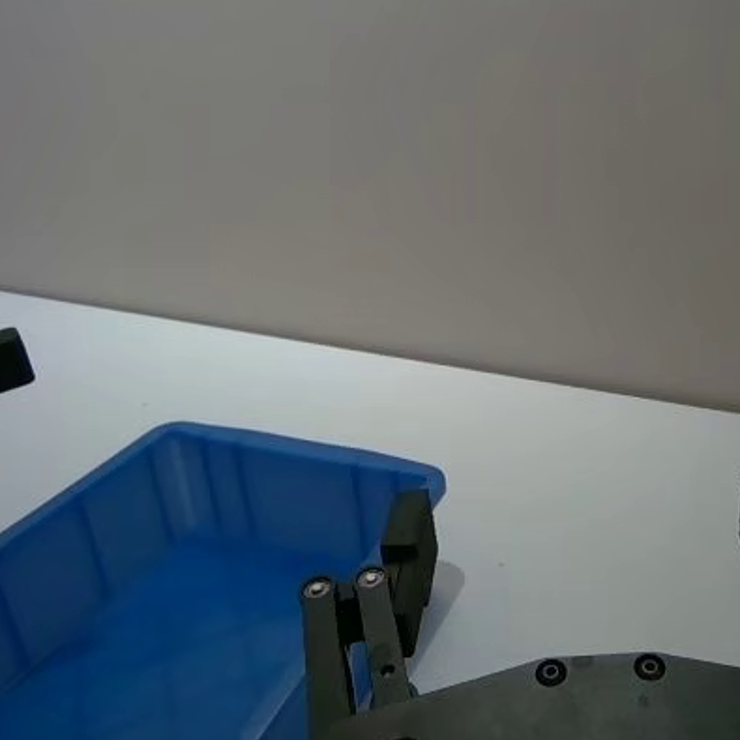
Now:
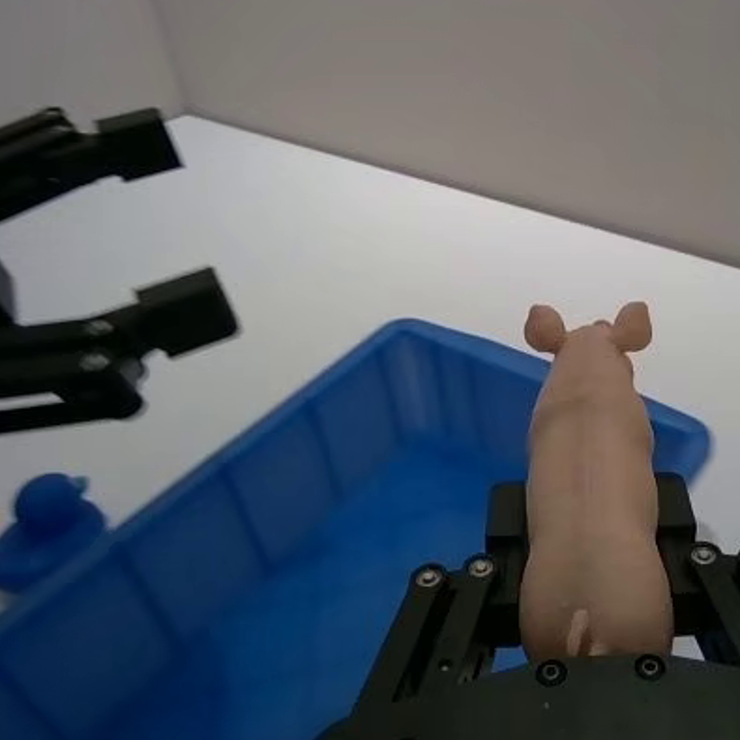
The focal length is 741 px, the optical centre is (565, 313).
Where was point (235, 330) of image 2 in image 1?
[31, 380]
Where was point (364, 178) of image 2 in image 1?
[124, 325]
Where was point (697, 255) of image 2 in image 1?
[446, 366]
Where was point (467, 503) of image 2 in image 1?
[239, 583]
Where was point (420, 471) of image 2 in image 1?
[192, 564]
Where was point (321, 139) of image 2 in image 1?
[75, 292]
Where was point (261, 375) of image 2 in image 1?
[14, 510]
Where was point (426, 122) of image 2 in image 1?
[188, 269]
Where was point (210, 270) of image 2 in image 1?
[16, 335]
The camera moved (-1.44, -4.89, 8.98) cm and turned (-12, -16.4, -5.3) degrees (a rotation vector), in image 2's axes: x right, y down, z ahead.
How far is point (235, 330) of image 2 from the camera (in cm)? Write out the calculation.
Same point in image 1: (31, 380)
Lens distortion: small
Without the rotation = (31, 380) rotated by (12, 16.4, 5.3) degrees = (305, 191)
Shift in y = 191 - 330 = -139 px
Pixels from centre = 191 - 313 = -122 px
Depth = (focal length * move down - pixels from centre * move ahead) / shift = (741 * (-4.89) - (-122) * 8.98) / (-139) = (-3623.49 - (-1095.56)) / (-139) = -2527.93 / (-139) = 18.2 cm
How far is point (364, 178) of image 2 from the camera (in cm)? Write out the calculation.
Same point in image 1: (124, 325)
Lens distortion: small
Without the rotation = (124, 325) rotated by (12, 16.4, 5.3) degrees = (377, 147)
Shift in y = 147 - 178 = -31 px
Pixels from centre = 147 - 313 = -166 px
Depth = (focal length * move down - pixels from centre * move ahead) / shift = (741 * (-4.89) - (-166) * 8.98) / (-31) = (-3623.49 - (-1490.68)) / (-31) = -2132.81 / (-31) = 68.8 cm
